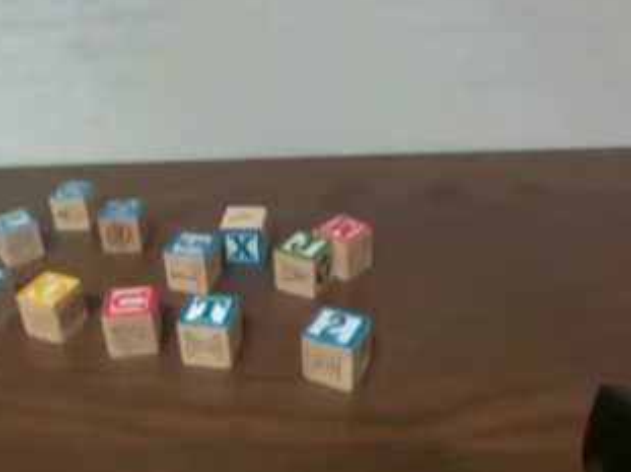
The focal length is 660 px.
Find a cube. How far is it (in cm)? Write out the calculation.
Pixel: (337, 331)
Edge pixels: (336, 308), (336, 387)
Size in the image = 387 - 308 = 79 px
Real size: about 4.3 cm
Distance = focal length * real size / size in the image = 660 * 4.3 / 79 = 35.9 cm
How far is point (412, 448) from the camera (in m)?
0.319
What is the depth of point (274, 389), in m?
0.362
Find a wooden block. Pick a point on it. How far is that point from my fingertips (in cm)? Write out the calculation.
Where the fingertips would meet: pixel (237, 457), depth: about 9.5 cm
Wooden block: pixel (212, 310), depth: about 38.0 cm
Ahead = object depth - fingertip depth = 38.0 - 9.5 = 28.5 cm
Right of the fingertips: about -1.5 cm
Down from the fingertips: about 2.0 cm
Straight-line distance = sqrt(ahead^2 + right^2 + down^2) = sqrt(28.5^2 + (-1.5)^2 + 2.0^2) = 28.6 cm
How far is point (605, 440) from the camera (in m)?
0.089
